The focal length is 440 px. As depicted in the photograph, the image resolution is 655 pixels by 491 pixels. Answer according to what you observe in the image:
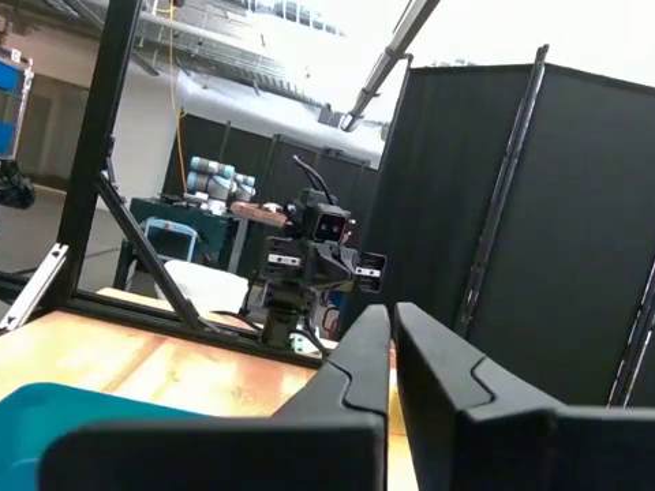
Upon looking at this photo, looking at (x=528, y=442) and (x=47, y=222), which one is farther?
(x=47, y=222)

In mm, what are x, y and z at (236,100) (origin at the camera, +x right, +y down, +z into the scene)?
(-903, -1450, 4461)

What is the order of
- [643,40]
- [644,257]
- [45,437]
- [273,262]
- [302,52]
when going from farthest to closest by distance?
[302,52]
[643,40]
[644,257]
[273,262]
[45,437]

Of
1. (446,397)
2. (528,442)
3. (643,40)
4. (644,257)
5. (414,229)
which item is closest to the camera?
(528,442)

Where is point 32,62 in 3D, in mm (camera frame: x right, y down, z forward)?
(-2723, -1692, 4156)

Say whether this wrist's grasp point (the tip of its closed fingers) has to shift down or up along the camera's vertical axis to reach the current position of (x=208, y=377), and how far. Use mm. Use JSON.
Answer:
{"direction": "down", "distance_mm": 168}

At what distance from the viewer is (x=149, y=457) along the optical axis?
0.119 feet

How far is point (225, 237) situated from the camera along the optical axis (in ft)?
8.990

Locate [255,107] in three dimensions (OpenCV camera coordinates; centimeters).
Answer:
(-71.5, -138.6, 447.2)

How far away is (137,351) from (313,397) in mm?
666

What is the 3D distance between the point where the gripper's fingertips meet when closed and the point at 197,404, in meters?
0.511

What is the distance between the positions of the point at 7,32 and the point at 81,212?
15.061ft

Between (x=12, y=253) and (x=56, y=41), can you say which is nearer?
(x=12, y=253)

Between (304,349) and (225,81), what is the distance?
4200mm

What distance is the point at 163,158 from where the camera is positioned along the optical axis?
4.090 m

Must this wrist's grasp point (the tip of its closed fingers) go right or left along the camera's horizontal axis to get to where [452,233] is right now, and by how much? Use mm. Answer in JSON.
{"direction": "right", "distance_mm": 413}

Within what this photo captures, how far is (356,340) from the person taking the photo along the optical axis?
84mm

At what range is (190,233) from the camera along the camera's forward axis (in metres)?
2.667

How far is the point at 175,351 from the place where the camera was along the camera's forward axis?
696mm

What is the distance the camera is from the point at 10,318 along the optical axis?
63.4cm

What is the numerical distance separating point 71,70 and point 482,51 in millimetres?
3731

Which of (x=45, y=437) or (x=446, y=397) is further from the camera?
(x=45, y=437)

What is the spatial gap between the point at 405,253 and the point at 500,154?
1.530 ft

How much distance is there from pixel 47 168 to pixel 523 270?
440.5 cm

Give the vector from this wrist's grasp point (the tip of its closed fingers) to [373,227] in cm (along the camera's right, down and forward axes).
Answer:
(16.4, -9.0, 161.8)

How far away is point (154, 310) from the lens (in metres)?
0.798

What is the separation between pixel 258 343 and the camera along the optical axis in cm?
77.2
